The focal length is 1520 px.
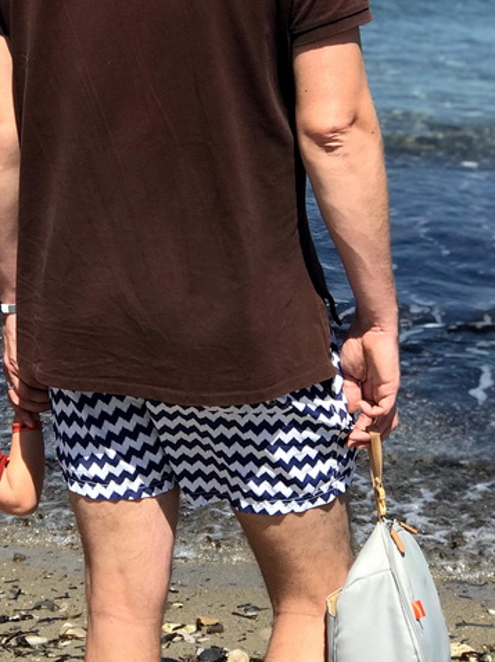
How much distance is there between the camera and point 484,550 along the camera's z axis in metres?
5.11

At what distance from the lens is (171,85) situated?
8.05 feet

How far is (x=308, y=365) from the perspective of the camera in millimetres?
2606

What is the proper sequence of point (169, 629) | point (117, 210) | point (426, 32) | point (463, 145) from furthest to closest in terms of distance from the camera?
point (426, 32)
point (463, 145)
point (169, 629)
point (117, 210)

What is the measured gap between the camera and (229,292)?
2.54 meters

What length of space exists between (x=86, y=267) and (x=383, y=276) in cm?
51

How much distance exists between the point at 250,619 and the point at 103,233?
2.15 m

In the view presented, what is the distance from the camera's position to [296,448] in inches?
105

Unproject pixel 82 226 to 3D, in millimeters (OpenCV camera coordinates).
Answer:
(-282, -178, 2578)

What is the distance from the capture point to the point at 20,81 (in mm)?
2649

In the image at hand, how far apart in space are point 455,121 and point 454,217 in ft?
8.05

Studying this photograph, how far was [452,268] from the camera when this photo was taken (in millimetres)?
8010

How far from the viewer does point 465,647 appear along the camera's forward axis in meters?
4.37

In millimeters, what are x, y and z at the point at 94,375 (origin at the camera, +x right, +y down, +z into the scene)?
(-264, 77, 2620)

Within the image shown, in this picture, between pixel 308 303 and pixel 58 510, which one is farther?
pixel 58 510

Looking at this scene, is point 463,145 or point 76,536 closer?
point 76,536

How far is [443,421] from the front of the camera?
6.16m

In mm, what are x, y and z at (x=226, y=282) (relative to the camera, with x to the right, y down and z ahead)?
(-35, -81, 2541)

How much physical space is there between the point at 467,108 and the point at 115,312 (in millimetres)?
9412

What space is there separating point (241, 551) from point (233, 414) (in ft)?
8.11

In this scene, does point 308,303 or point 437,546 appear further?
point 437,546

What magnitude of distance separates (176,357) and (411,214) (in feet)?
21.6

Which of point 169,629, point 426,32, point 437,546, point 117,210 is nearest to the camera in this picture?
point 117,210
